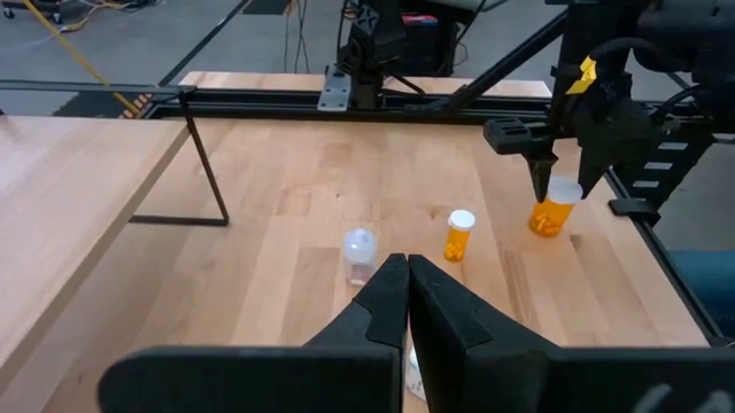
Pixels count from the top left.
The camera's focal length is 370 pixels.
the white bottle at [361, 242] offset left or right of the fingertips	Left 20 mm.
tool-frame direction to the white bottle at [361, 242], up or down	Down.
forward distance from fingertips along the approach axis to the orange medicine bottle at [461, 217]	270 mm.
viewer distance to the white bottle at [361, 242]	372 mm.
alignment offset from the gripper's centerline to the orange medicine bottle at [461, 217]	Right 84 mm / down 86 mm.
